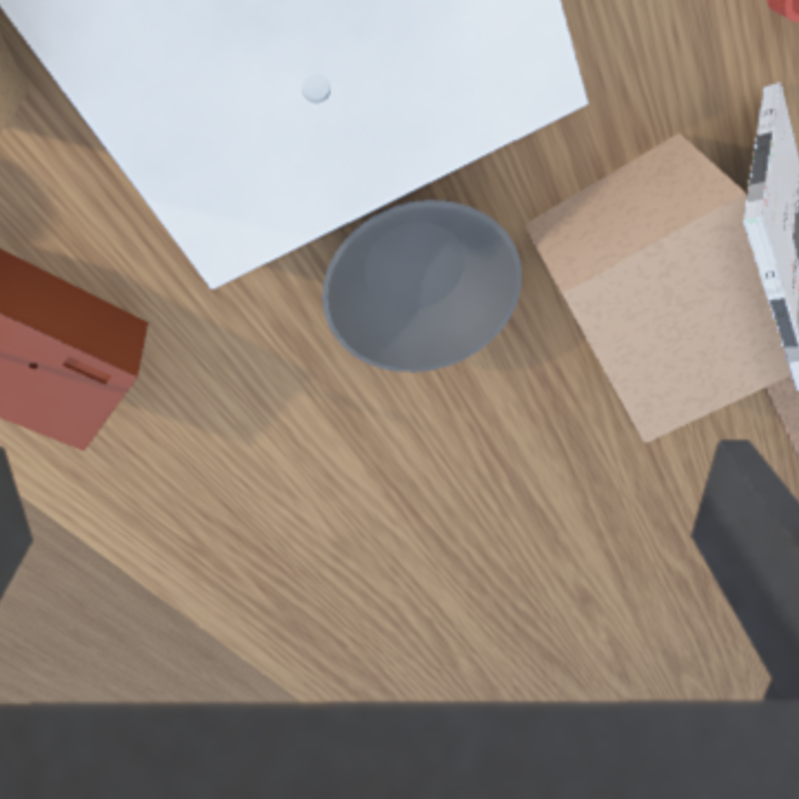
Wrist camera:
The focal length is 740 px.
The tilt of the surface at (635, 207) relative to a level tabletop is 90 degrees.
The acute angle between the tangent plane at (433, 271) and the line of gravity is 90 degrees.
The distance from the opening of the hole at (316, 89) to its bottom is 5mm.
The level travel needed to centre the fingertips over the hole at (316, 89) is 39mm.
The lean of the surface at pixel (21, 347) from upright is 90 degrees.
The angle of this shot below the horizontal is 48 degrees.
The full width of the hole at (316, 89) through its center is 13mm.
